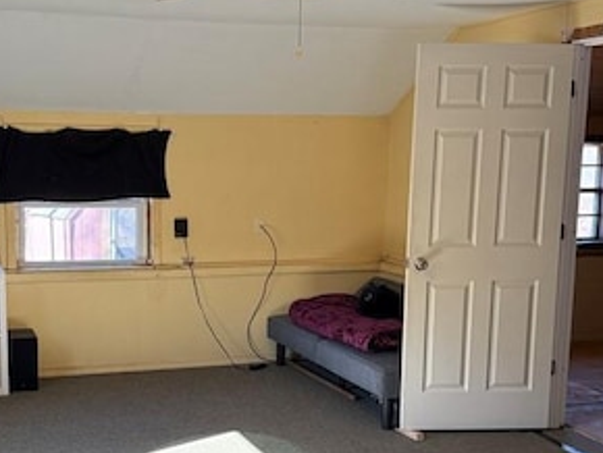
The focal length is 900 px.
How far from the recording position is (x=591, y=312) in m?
7.35

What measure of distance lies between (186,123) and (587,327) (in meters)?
3.65

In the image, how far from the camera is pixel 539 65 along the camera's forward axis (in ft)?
15.4

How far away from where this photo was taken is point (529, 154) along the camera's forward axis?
4.75 meters

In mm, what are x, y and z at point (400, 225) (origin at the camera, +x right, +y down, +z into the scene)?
(675, 0, 6358)

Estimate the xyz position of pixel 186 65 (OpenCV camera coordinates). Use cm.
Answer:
(-71, -98, 552)

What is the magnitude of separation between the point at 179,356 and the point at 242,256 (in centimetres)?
81

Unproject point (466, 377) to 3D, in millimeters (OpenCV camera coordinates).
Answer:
(861, 796, 4786)

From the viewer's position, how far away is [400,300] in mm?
5706

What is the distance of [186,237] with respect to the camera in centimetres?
598

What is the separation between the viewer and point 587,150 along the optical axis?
741 cm

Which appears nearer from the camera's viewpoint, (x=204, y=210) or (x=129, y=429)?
(x=129, y=429)

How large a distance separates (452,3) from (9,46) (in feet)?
7.95

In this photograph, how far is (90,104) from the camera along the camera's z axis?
221 inches

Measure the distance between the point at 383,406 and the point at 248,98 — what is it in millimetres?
2252

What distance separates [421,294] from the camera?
4.69 m

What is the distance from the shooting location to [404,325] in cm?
472

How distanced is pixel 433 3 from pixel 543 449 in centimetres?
233

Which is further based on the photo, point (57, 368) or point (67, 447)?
point (57, 368)

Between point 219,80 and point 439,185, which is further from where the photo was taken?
point 219,80

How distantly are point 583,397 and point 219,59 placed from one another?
9.95 feet
